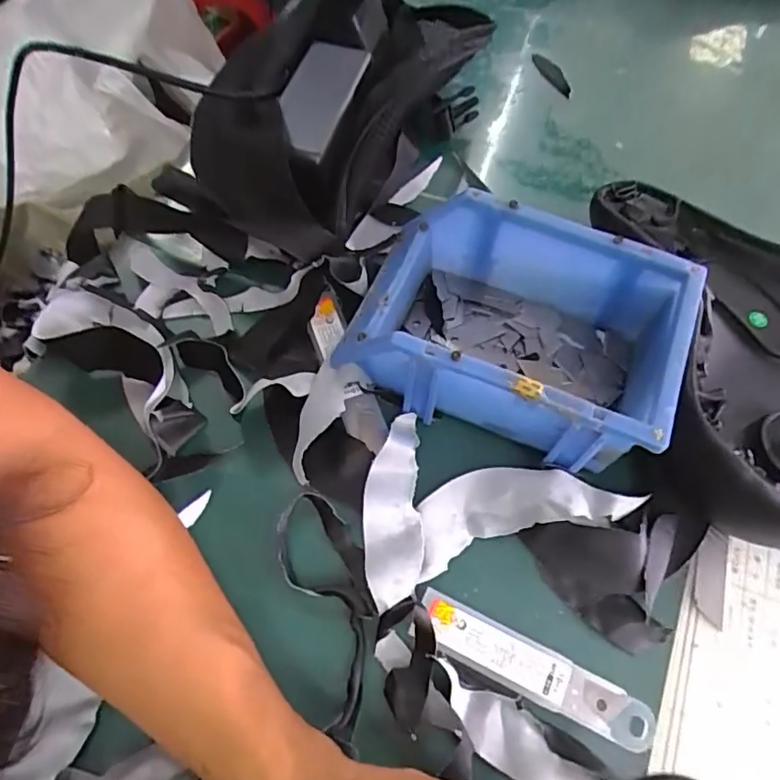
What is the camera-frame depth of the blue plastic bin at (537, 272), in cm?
32.7
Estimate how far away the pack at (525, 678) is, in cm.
27.7
